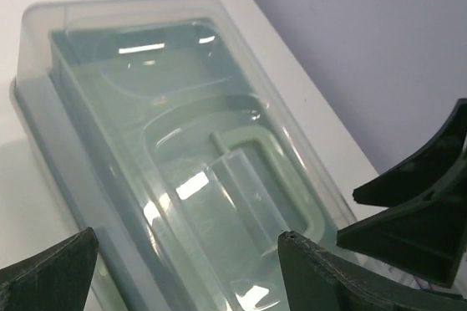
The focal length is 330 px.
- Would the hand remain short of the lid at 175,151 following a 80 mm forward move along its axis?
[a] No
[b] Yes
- [b]
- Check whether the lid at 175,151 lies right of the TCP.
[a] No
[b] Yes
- [a]
